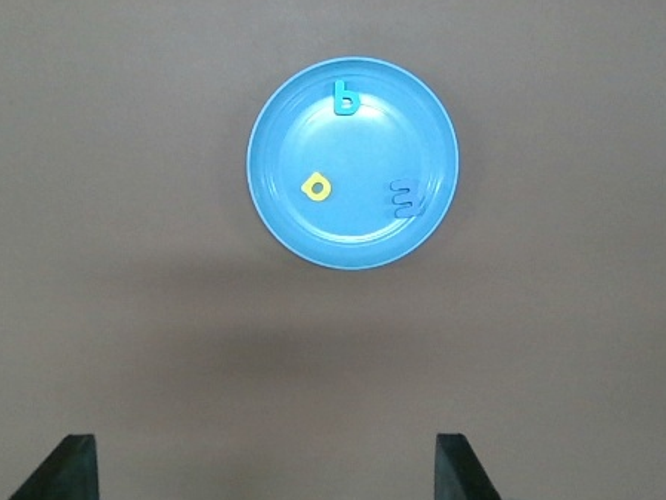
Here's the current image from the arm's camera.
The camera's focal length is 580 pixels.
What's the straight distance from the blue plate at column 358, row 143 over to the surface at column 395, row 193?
Looks like 6.0 centimeters.
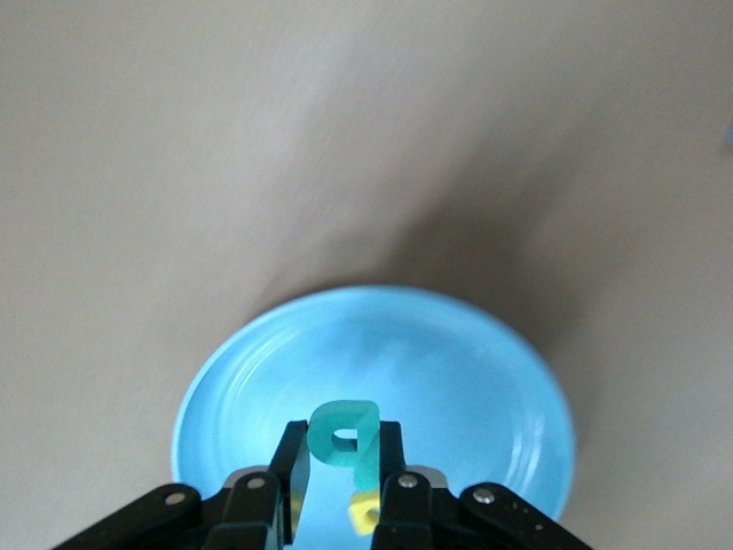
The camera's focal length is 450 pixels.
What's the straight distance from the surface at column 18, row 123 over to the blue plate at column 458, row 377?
Looks like 23.0 centimeters.
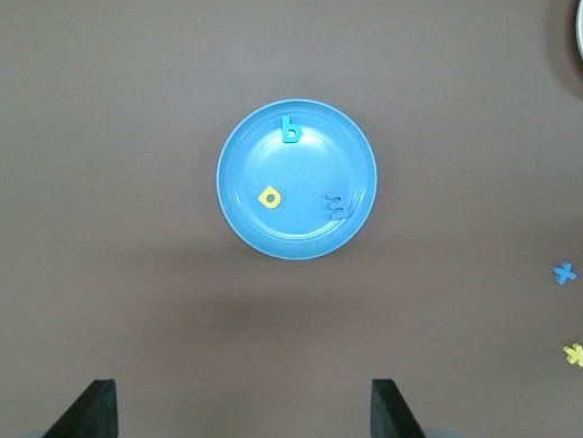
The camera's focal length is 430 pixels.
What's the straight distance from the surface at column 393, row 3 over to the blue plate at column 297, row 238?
Looks like 30.8 centimeters.
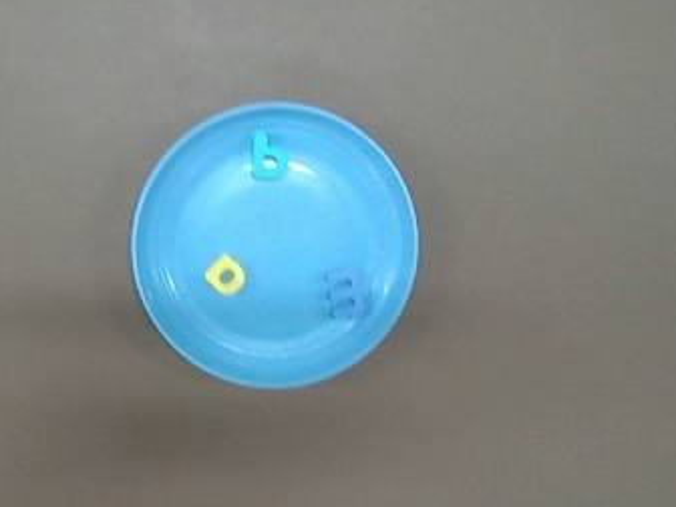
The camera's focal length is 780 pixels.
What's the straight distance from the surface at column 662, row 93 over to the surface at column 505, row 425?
Looks like 26.1 centimeters.
